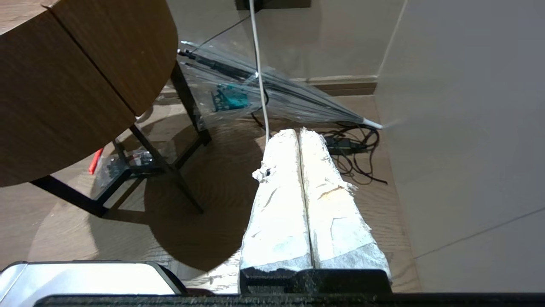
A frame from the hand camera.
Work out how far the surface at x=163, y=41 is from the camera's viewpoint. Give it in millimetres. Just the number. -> 361
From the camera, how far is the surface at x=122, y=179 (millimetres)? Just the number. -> 749
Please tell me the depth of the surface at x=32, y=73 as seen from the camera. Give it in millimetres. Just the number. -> 234
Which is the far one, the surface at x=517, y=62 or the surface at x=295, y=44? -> surface at x=295, y=44
